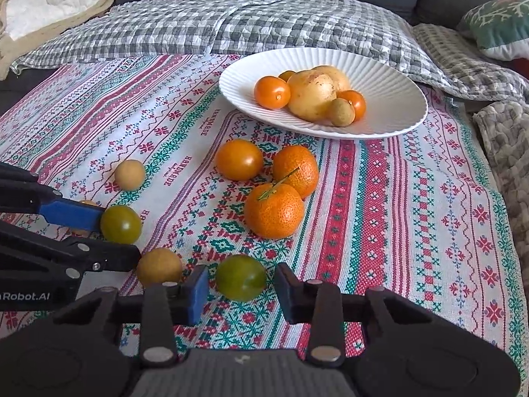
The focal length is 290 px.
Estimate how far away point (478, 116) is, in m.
0.240
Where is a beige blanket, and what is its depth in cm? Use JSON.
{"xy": [43, 18], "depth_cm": 77.2}
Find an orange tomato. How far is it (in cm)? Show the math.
Location: (272, 93)
Edges: (253, 92), (290, 92)
Size in the image = 290 − 253 = 37 px
Physical size ≈ 3.3 cm
Depth = focal length × physical size ÷ size in the image = 290 × 3.3 ÷ 37 = 25.9 cm
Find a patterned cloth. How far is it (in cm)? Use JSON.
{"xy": [408, 213], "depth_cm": 18.8}
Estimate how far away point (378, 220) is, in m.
0.186
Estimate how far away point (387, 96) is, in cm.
26.2
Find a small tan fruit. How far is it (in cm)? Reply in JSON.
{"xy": [342, 114], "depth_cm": 22.6}
